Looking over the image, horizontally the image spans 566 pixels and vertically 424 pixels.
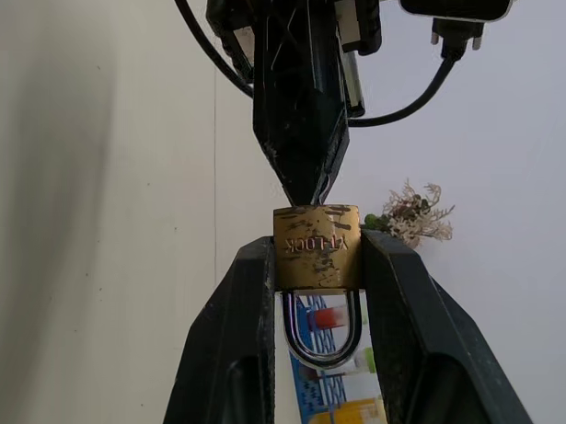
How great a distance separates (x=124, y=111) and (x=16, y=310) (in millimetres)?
177

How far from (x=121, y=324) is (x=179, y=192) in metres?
0.14

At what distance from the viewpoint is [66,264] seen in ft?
0.66

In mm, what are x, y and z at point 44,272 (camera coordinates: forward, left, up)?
(185, 124, -32)

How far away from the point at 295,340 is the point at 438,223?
0.74 metres

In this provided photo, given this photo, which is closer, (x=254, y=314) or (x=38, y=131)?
(x=254, y=314)

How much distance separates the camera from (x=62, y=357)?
183mm

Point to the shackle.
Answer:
(321,331)

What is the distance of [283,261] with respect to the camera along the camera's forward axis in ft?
0.31

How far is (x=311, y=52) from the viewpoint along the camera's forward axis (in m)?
0.11

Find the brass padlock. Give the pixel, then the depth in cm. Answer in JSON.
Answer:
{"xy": [317, 246], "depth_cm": 9.4}

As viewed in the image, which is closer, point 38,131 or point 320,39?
point 320,39

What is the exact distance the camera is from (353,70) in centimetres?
16.0

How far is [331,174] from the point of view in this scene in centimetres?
11.2

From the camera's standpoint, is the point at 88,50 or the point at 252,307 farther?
the point at 88,50

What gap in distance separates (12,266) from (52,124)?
9.3 cm

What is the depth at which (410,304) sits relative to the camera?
0.07m

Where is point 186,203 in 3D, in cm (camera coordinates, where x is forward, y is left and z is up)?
(34.9, 9.3, 0.8)

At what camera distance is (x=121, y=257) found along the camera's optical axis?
0.806 feet
